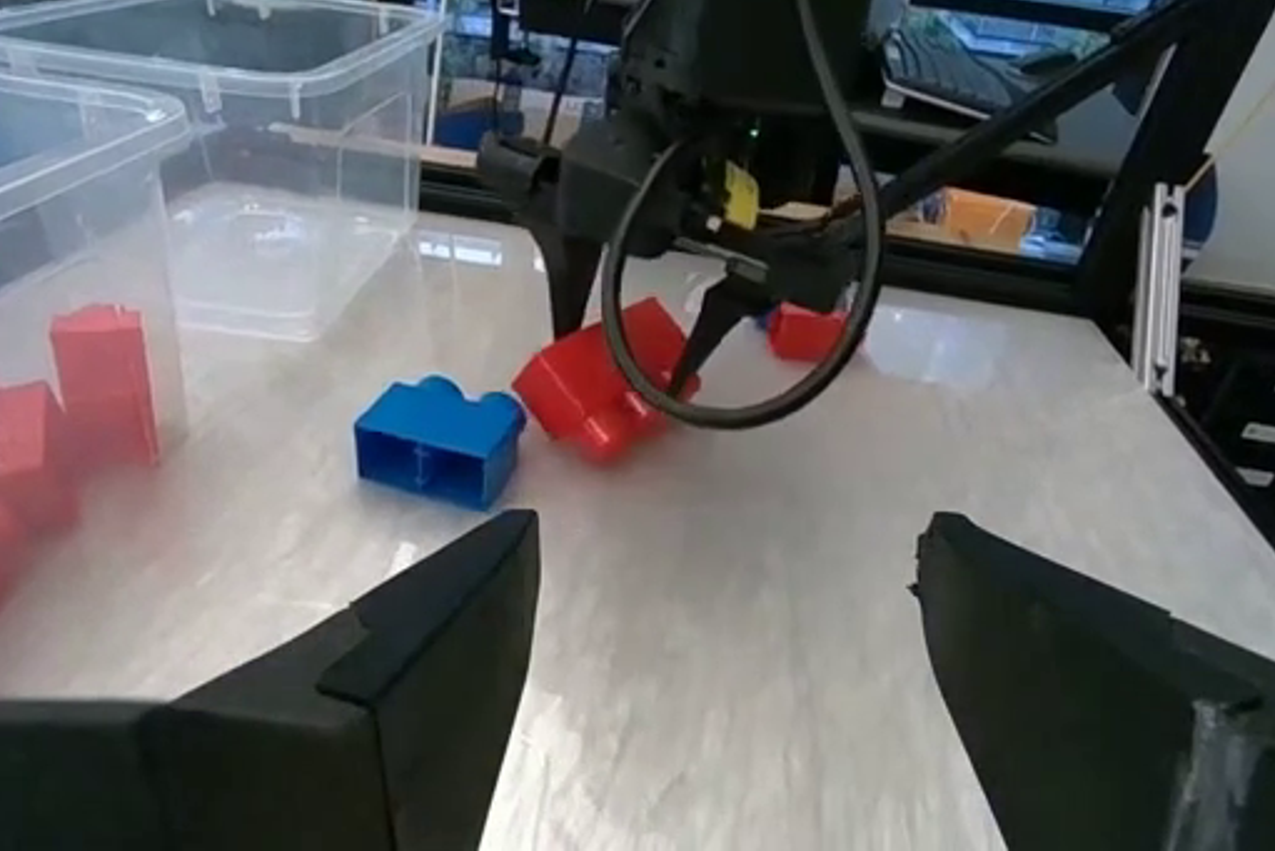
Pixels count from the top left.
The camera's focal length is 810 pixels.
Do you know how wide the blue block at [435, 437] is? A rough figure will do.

About 7 cm.

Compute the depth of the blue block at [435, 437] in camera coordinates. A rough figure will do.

About 35 cm.

